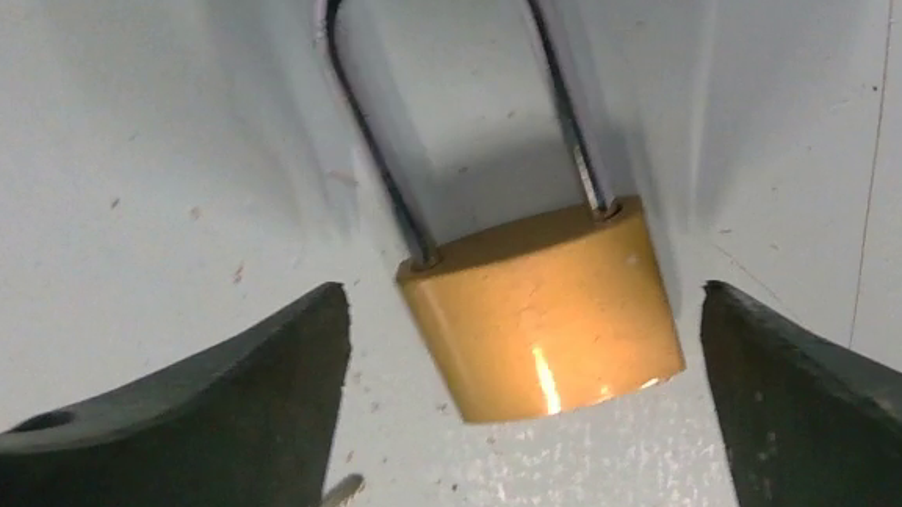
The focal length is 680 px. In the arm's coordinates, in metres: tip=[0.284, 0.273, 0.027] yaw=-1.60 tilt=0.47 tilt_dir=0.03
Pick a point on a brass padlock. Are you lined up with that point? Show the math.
Brass padlock: pixel (544, 330)
Where the gripper would land: (526, 299)
Gap right in the image ≈ 0.004 m
Gap up in the image ≈ -0.006 m
Image right, in the arm's axes = (cos(yaw), sin(yaw)) = (cos(-1.60), sin(-1.60)) = (-0.029, -1.000)
Image up, in the arm's axes = (-sin(yaw), cos(yaw)) = (1.000, -0.029)
Move = gap right · image right + gap up · image up = 0.004 · (-0.029, -1.000) + (-0.006) · (1.000, -0.029) = (-0.006, -0.004) m
Target = tip + move = (0.284, 0.273) + (-0.006, -0.004) = (0.278, 0.269) m
Length of the move = √((-0.006)² + (-0.004)²) = 0.007 m
Lined up (within 0.02 m)? 0.007 < 0.02, so yes
